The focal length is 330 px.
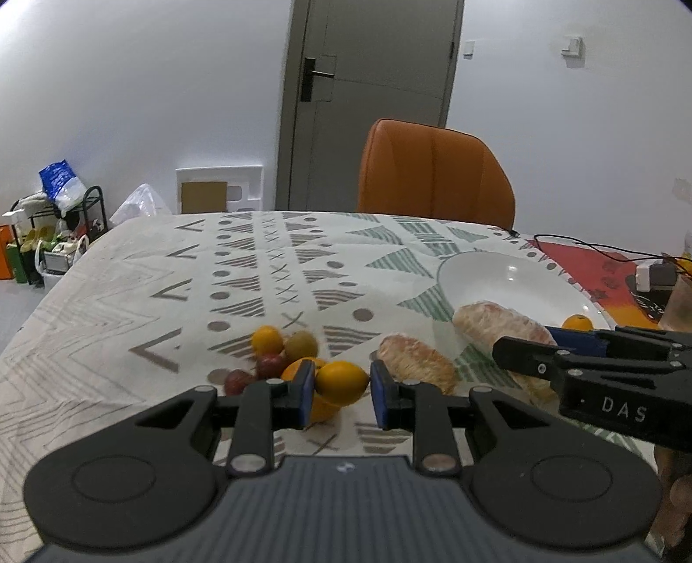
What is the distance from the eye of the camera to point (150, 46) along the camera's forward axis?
105.2 cm

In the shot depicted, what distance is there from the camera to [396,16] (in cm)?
123.7

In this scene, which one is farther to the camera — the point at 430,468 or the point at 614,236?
the point at 614,236

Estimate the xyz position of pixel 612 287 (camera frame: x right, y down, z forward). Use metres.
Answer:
(0.496, 0.007, 0.456)

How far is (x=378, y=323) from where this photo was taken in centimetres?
28.3

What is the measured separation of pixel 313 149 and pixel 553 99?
114.0cm

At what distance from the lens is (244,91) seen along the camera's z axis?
132.2 cm

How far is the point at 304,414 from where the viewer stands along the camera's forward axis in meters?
0.10

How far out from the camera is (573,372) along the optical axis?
10.5 cm

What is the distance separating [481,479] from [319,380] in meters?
0.10

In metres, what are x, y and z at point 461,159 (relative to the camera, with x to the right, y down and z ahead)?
(0.307, -0.325, 0.790)

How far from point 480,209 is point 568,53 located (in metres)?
0.72

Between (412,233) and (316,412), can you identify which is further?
(412,233)

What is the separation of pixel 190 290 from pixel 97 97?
5.487 feet

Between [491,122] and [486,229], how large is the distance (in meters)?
1.01

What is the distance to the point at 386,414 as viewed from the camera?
9.6 centimetres

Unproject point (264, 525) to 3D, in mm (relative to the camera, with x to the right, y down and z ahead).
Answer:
(-13, 40, 41)

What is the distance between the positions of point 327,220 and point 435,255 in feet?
0.55

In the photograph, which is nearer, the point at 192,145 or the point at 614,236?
the point at 614,236

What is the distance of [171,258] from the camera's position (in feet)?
1.11

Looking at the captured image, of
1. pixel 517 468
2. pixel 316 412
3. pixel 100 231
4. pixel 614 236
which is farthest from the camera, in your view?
pixel 100 231

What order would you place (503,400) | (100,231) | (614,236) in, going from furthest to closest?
(100,231) > (614,236) > (503,400)

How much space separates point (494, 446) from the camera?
63mm
